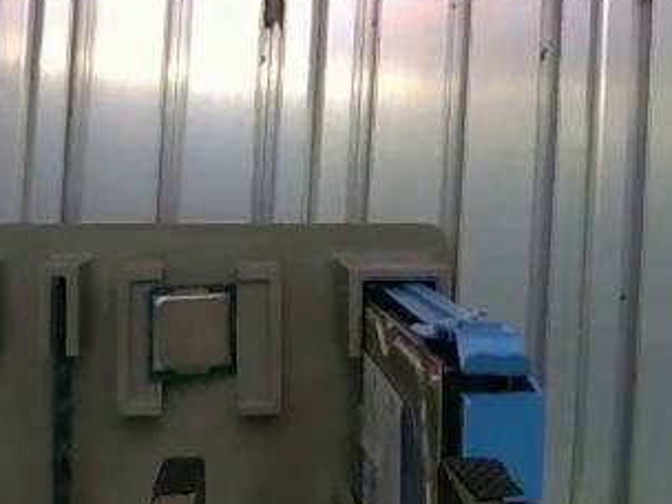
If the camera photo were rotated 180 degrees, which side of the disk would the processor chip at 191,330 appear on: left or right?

Right.

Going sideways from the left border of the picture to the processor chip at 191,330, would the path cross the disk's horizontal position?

No.

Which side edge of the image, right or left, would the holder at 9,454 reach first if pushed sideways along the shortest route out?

Left.

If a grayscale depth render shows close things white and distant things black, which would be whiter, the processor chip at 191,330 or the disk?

The disk.

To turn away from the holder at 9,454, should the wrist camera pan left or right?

Right.

